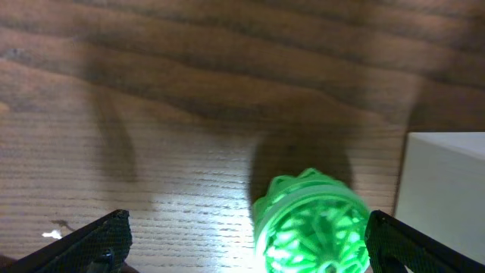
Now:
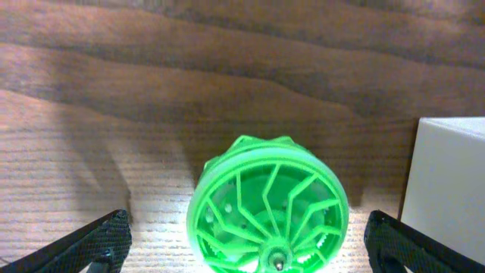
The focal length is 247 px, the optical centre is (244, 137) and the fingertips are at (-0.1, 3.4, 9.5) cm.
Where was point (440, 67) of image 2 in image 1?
[453, 87]
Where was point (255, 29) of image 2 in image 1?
[310, 49]
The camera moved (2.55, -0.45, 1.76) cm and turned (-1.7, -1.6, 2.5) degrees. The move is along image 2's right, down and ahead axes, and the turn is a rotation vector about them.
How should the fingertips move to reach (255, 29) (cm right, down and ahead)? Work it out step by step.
In image 1: (310, 49)
Lens distortion: small
With the camera's turn undone = (310, 49) rotated by (1.7, 1.6, -2.5) degrees = (314, 37)
Shift in x = 314 - 255 = 59 px
Pixels from centre = 314 - 244 = 70 px
Depth = (focal length * move right - pixels from centre * move ahead) / shift = (247 * 2.55 - 70 * 1.76) / 59 = (629.85 - 123.2) / 59 = 506.65 / 59 = 8.6 cm
Right of the camera = (x - centre x) * depth / focal length = (255 - 244) * 8.6 / 247 = 0.4 cm
Down from the camera = (y - centre y) * depth / focal length = (29 - 137) * 8.6 / 247 = -3.8 cm
From the fingertips = (right, down, depth) - fingertips = (0.4, -3.8, 8.6) - (-0.1, 3.4, 9.5) = (0.5, -7.2, -0.9) cm
Between the fingers? no
